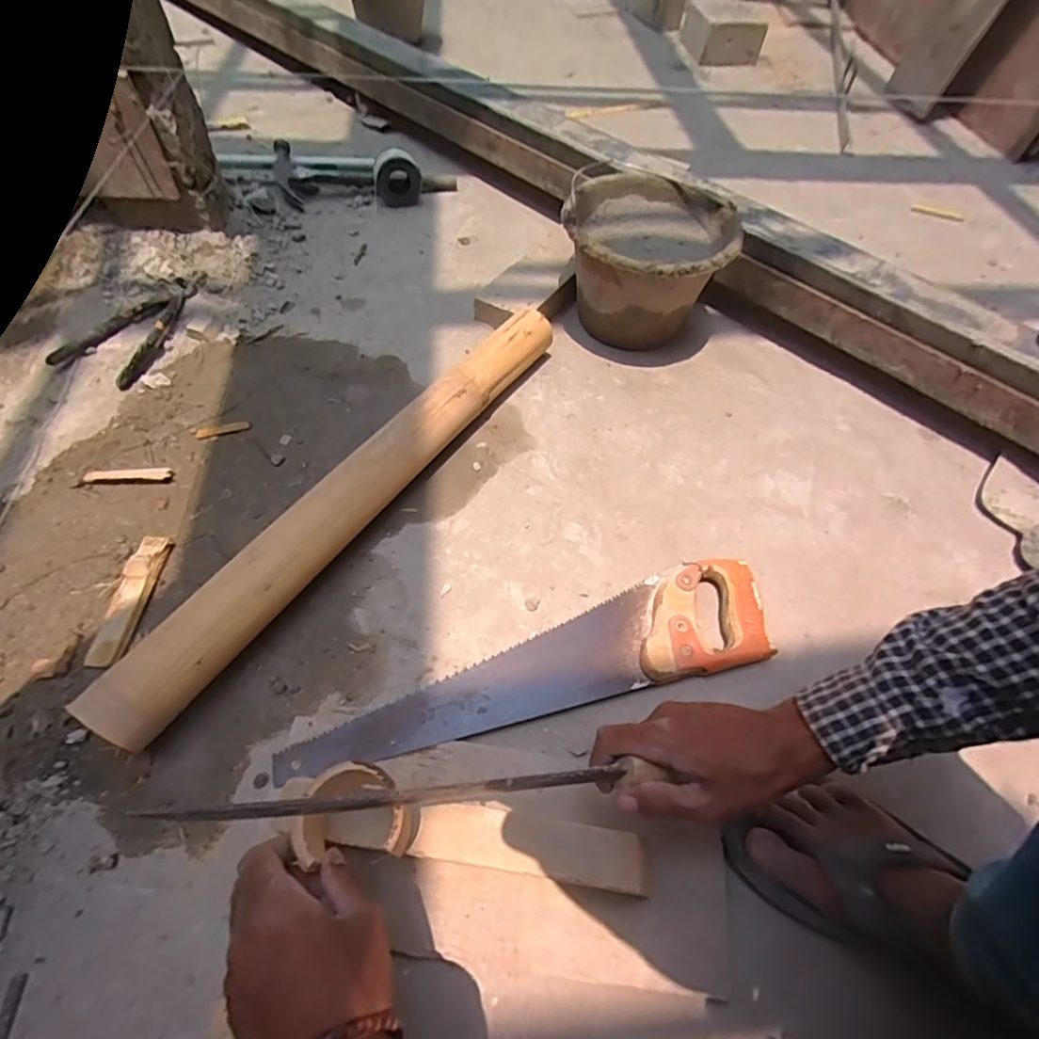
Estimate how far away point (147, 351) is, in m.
0.770
